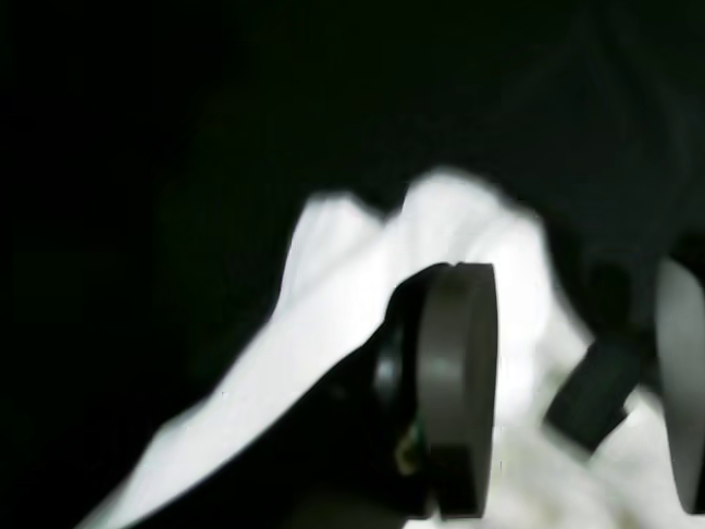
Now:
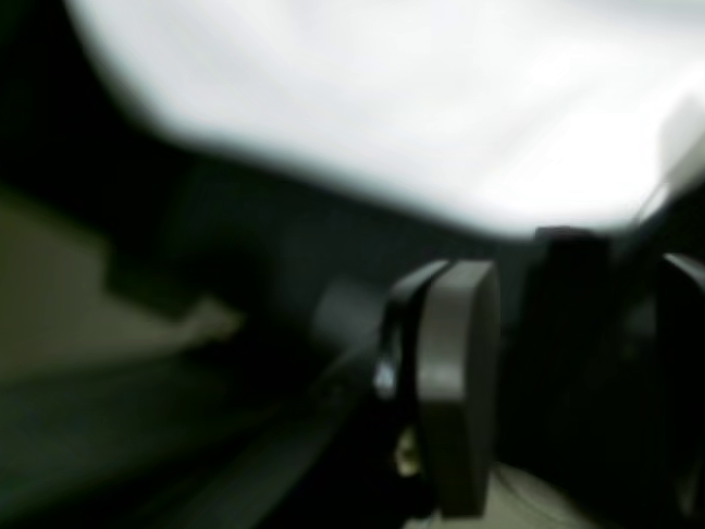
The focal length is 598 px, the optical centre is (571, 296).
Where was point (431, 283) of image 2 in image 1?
on the gripper
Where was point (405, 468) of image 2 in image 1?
on the gripper
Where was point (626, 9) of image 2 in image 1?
out of view
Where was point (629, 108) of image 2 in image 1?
out of view
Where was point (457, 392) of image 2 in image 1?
on the gripper
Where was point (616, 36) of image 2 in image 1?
out of view
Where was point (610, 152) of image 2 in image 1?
out of view
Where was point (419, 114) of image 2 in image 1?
out of view
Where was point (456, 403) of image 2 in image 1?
on the gripper
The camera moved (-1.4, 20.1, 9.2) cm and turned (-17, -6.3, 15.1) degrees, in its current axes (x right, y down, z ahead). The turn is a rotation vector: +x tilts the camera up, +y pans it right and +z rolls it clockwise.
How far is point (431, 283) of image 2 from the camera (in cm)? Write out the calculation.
Same point in image 1: it moves with the camera, so can't triangulate
Depth ~ 9.0 cm
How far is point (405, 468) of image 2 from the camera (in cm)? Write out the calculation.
Same point in image 1: it moves with the camera, so can't triangulate
Depth ~ 8.4 cm
